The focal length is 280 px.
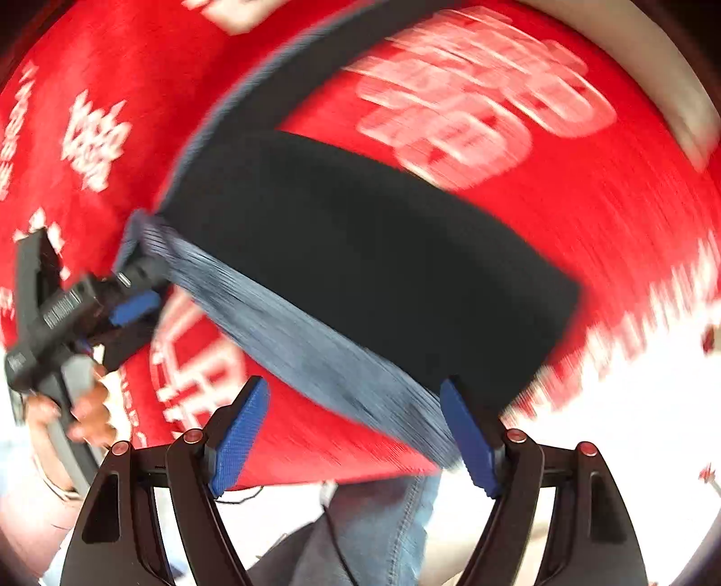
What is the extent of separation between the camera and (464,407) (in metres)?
0.084

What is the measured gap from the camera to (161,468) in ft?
0.187

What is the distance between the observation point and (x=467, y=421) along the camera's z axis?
8.0 cm

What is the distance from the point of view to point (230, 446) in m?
0.071

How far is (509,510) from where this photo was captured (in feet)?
0.138

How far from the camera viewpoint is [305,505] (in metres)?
0.786

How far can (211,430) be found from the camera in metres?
0.073

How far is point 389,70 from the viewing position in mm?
181

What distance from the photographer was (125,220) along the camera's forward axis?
1.278 feet
